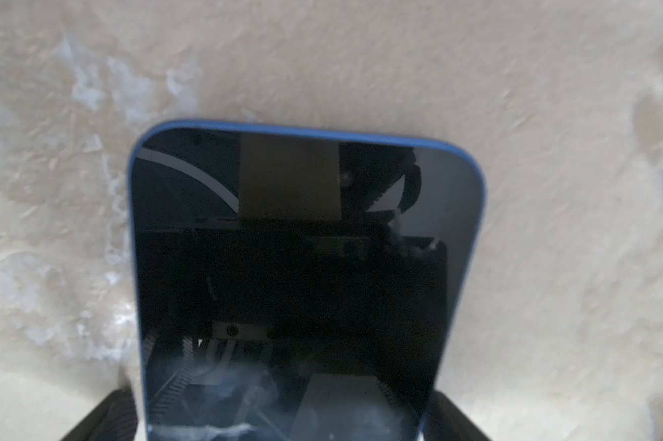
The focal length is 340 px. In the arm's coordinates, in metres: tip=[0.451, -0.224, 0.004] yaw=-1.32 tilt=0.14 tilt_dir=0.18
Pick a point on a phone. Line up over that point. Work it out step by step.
Phone: pixel (306, 234)
Spot straight below the gripper: (283, 408)
Offset right in the picture ≈ 0.005 m
Offset up in the picture ≈ 0.052 m
Picture right, in the arm's axes = (cos(yaw), sin(yaw)) = (cos(-1.32), sin(-1.32)) = (0.248, -0.969)
Picture up, in the arm's axes = (-sin(yaw), cos(yaw)) = (0.969, 0.248)
Move = offset right × picture right + offset up × picture up = 0.005 × (0.248, -0.969) + 0.052 × (0.969, 0.248) = (0.052, 0.008) m
New position = tip + move = (0.451, -0.224) + (0.052, 0.008) = (0.503, -0.216) m
Distance to move = √(0.052² + 0.008²) = 0.053 m
Lined up before the move (within 0.02 m)? 0.053 ≥ 0.02, so no
